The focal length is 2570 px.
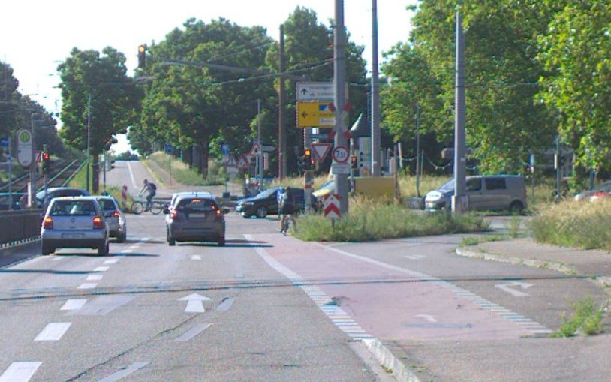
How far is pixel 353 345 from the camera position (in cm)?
2357

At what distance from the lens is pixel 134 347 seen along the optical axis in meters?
23.4

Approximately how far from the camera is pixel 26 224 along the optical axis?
222 ft

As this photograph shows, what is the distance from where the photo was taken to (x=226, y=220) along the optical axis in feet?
249
